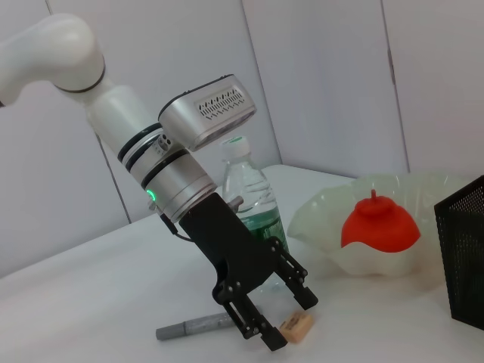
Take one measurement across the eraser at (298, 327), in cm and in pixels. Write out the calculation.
Physical size ≈ 2.1 cm
Opposite edges: (289, 318), (305, 334)
Size in pixels = √((305 − 289)² + (334 − 318)²) = 23 px
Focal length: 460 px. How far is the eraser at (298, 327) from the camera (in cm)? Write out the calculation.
Depth = focal length × physical size / size in pixels = 460 × 2.1 / 23 = 42.0 cm
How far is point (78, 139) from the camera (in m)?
0.857
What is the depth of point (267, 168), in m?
1.022
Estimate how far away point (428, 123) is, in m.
0.628
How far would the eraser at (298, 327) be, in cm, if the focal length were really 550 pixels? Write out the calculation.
Depth = focal length × physical size / size in pixels = 550 × 2.1 / 23 = 50.2 cm
